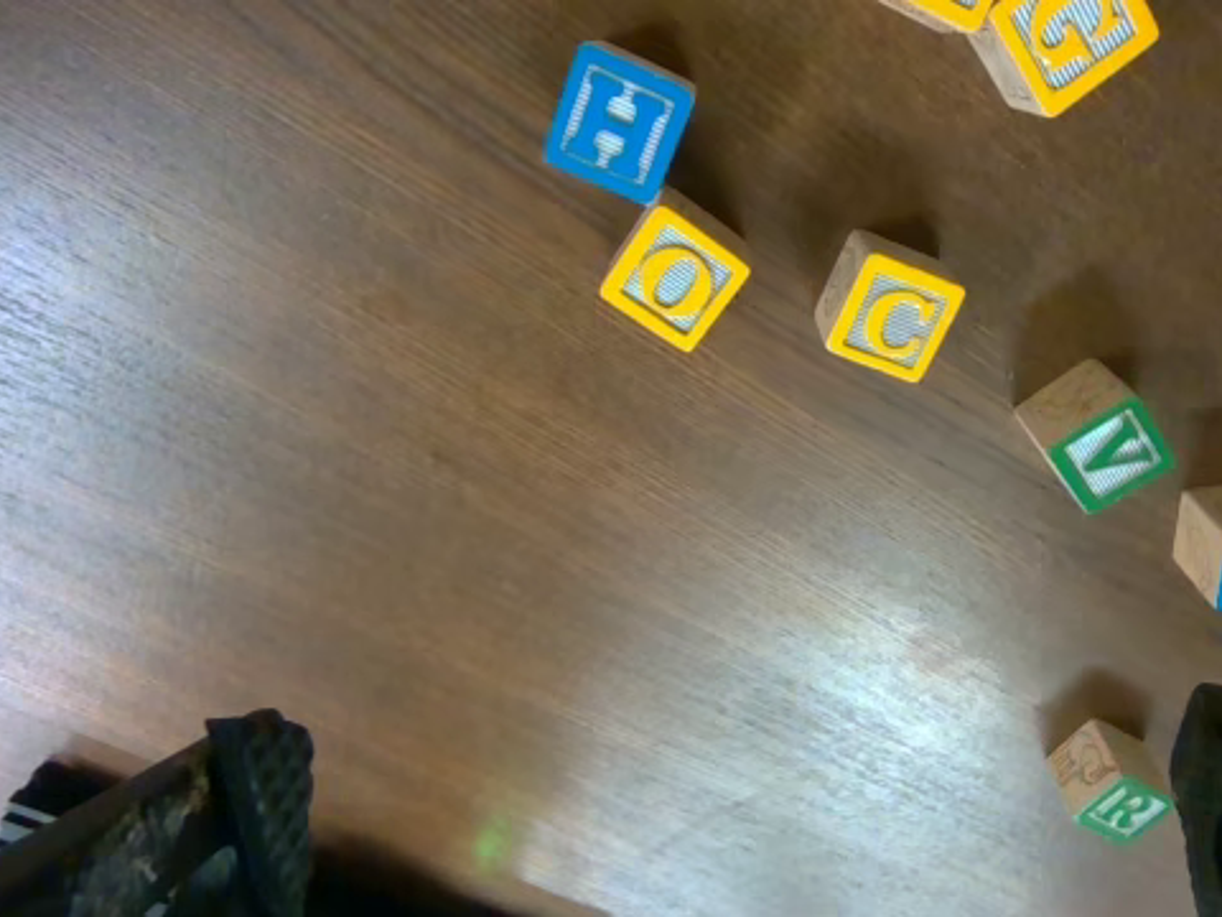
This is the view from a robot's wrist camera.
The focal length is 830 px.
**How far away from the viewer does the blue cube located at <627, 100> sit?
(A) 200 mm
(B) 318 mm**
(A)

**Looking at the picture, what's the actual width of the blue cube located at <627, 100>?
(A) 16 mm
(B) 29 mm**
(B)

